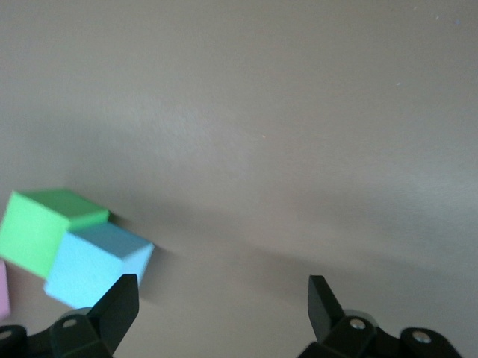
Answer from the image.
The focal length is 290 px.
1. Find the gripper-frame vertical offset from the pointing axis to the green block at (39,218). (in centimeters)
up 2.2cm
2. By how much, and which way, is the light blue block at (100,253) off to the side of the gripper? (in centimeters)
left 11.0cm
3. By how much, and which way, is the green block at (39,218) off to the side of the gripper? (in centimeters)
left 16.9cm
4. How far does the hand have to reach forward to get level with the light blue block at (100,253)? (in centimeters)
around 8.0cm
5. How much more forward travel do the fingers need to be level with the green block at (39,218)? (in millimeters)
around 92mm
